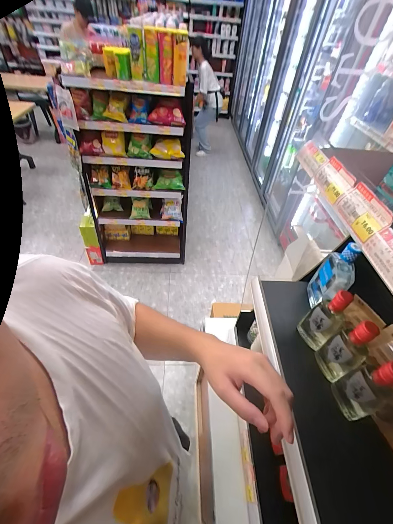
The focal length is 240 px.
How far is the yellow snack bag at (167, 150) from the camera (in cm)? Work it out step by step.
Edges: (150, 152), (183, 152)
Physical span ≈ 21.6 cm
Apparent span = 183 − 150 = 33 px
Depth = focal length × physical span ÷ apparent span = 240 × 21.6 ÷ 33 = 157.1 cm
